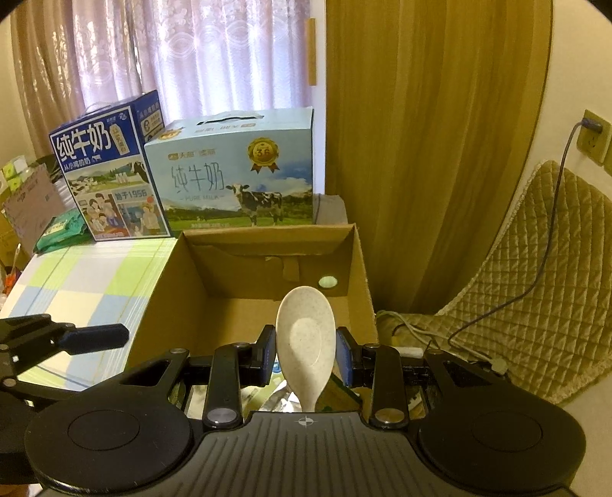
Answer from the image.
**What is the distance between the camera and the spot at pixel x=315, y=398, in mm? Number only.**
125

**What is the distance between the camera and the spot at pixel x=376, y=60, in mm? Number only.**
408

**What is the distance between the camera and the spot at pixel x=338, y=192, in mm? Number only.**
609

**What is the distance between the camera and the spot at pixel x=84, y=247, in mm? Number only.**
523

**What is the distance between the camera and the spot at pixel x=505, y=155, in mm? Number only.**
521

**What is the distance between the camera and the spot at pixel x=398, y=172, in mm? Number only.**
569

